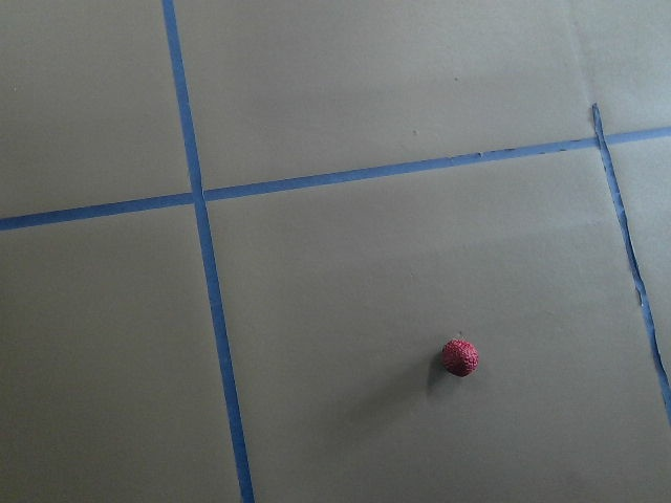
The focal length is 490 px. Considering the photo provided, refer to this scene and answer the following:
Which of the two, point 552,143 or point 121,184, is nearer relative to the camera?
point 121,184

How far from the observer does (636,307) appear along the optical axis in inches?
18.51

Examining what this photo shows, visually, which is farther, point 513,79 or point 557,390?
point 513,79

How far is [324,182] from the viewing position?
44.0 centimetres

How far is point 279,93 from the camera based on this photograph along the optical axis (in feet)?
1.45

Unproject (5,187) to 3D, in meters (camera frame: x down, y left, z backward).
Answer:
(-0.054, 0.267, -0.392)

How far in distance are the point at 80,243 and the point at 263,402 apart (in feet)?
0.65

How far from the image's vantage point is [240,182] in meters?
0.42

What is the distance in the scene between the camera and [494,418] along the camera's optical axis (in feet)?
1.41

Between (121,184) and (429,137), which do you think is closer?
(121,184)

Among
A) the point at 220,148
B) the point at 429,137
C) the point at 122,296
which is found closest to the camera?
the point at 122,296

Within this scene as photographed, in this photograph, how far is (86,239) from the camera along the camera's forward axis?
39.7 centimetres

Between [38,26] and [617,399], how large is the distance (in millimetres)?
615

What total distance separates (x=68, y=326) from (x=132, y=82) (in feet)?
0.70

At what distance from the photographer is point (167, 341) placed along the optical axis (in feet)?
1.30

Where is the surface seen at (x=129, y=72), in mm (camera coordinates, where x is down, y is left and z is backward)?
(-158, 179, -423)

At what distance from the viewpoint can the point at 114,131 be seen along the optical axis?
41.3 centimetres

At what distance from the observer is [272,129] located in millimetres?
436

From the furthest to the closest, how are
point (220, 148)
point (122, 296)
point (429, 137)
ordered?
point (429, 137)
point (220, 148)
point (122, 296)

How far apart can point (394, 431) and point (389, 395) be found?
0.03 metres

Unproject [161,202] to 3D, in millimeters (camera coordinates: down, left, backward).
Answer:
(-43, 147, -411)

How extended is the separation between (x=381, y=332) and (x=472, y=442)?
0.408ft

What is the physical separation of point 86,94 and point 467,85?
34.7cm
